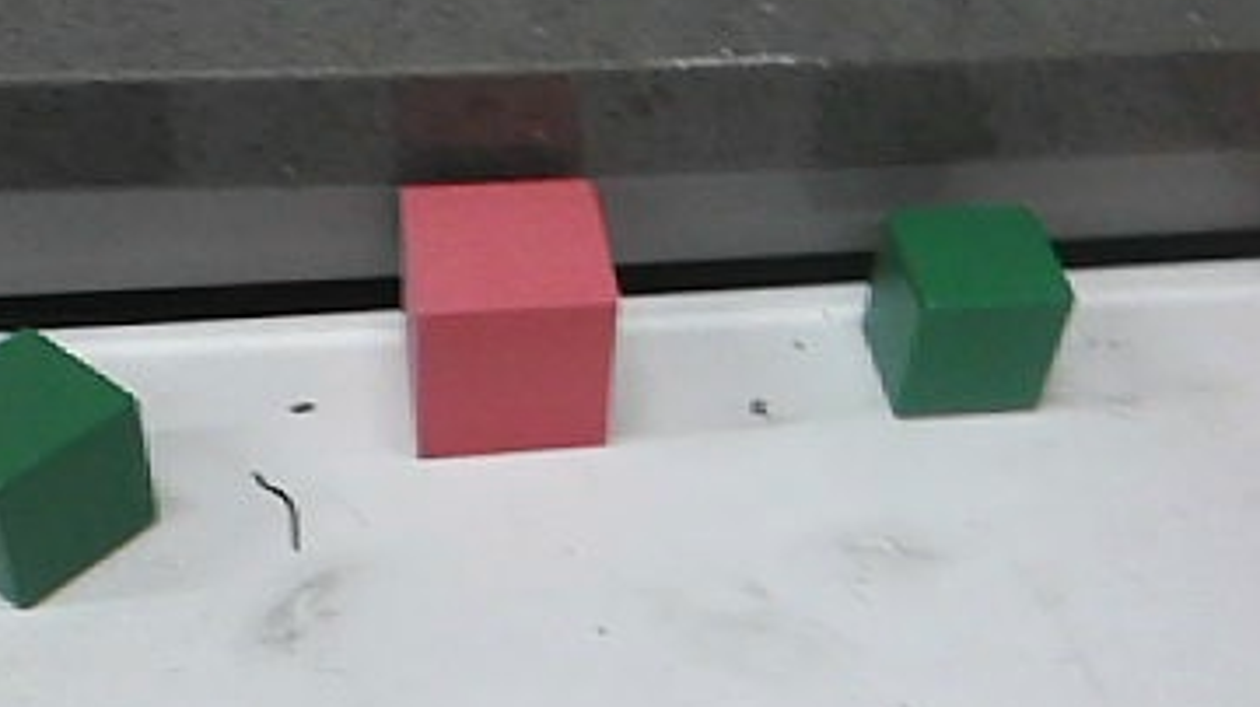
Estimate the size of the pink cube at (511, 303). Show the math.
True span ≈ 8.0 cm
Opposite edges: (504, 184), (521, 450)
Apparent span = √((521 − 504)² + (450 − 184)²) = 267 px
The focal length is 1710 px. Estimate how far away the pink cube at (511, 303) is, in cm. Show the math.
Depth = focal length × true span ÷ apparent span = 1710 × 8.0 ÷ 267 = 51.2 cm
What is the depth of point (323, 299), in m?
0.569
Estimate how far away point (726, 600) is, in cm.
49.2
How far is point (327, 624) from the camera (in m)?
0.477
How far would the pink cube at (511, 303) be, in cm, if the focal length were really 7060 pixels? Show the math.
Depth = focal length × true span ÷ apparent span = 7060 × 8.0 ÷ 267 = 211.5 cm
